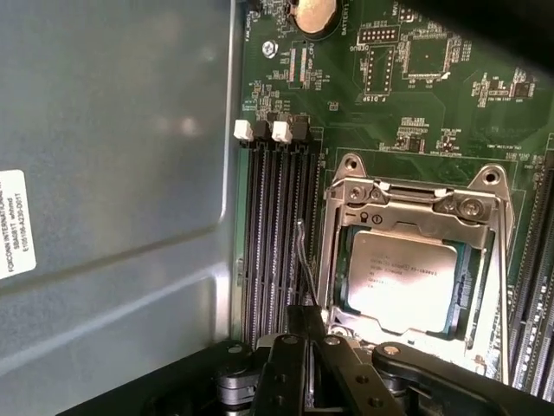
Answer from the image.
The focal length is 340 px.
The actual distance between point (487, 19) and point (406, 189) is close to 6.8 centimetres.
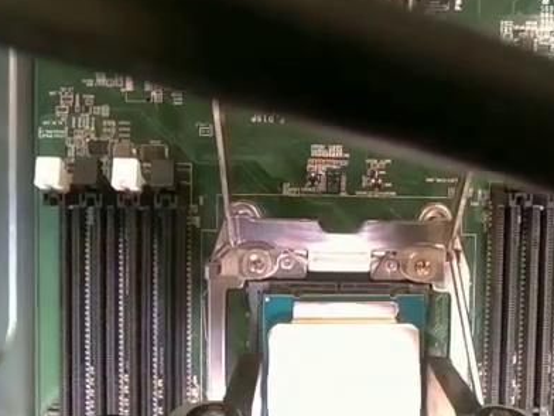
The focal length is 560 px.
The actual distance between point (510, 239) and point (334, 149) is close to 5.7 centimetres.
